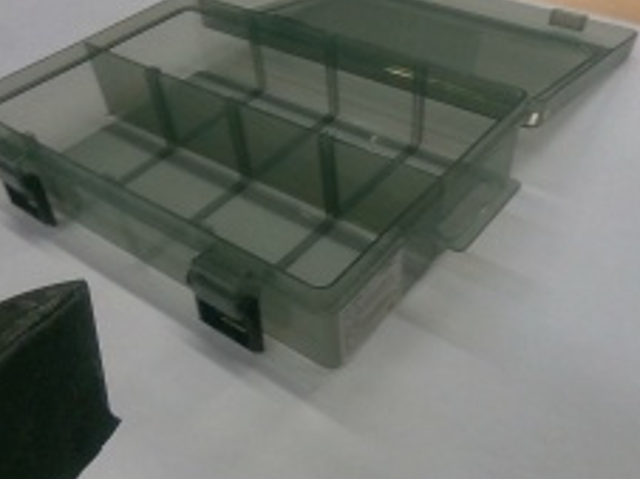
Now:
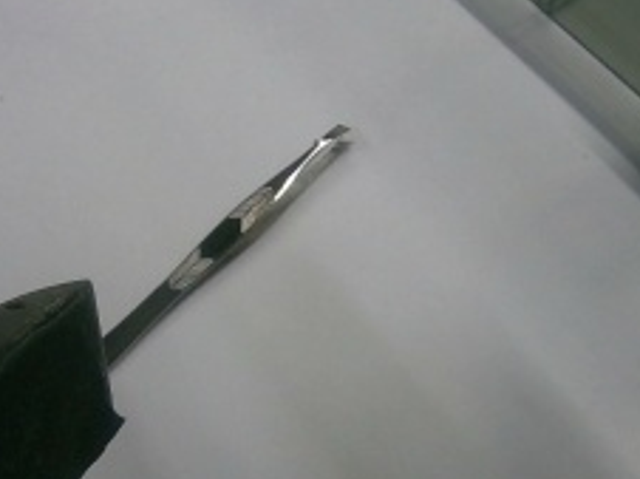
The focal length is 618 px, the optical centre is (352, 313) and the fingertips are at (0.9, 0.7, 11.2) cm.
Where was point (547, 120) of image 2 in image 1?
[141, 321]
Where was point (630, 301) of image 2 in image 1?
[198, 425]
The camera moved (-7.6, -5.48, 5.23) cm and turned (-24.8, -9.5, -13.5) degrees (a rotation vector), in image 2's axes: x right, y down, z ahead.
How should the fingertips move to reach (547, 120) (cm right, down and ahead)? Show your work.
Same point in image 1: (141, 321)
Lens distortion: small
Without the rotation = (141, 321) rotated by (24.8, 9.5, 13.5) degrees = (272, 2)
Disparity in x = 272 - 547 = -275 px
Pixels from centre = 272 - 352 = -80 px
Depth = (focal length * move right - pixels from centre * move ahead) / disparity = (618 * (-7.6) - (-80) * 5.23) / (-275) = (-4696.8 - (-418.4)) / (-275) = -4278.4 / (-275) = 15.6 cm
Right of the camera = (x - centre x) * depth / focal length = (547 - 352) * 15.6 / 618 = 4.9 cm
Down from the camera = (y - centre y) * depth / focal length = (120 - 313) * 15.6 / 618 = -4.9 cm
From the fingertips = (right, down, depth) - fingertips = (4.9, -4.9, 15.6) - (0.9, 0.7, 11.2) = (4.0, -5.6, 4.4) cm
Between the fingers? no
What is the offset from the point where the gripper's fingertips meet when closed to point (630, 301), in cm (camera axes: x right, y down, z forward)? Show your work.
Same point in image 1: (198, 425)
Lens distortion: small
Without the rotation = (198, 425) rotated by (24.8, 9.5, 13.5) degrees = (312, 128)
Disparity in x = 312 - 630 = -318 px
Pixels from centre = 312 - 352 = -40 px
Depth = (focal length * move right - pixels from centre * move ahead) / disparity = (618 * (-7.6) - (-40) * 5.23) / (-318) = (-4696.8 - (-209.2)) / (-318) = -4487.6 / (-318) = 14.1 cm
Right of the camera = (x - centre x) * depth / focal length = (630 - 352) * 14.1 / 618 = 6.3 cm
Down from the camera = (y - centre y) * depth / focal length = (301 - 313) * 14.1 / 618 = -0.3 cm
From the fingertips = (right, down, depth) - fingertips = (6.3, -0.3, 14.1) - (0.9, 0.7, 11.2) = (5.4, -1.0, 2.9) cm
Between the fingers? no
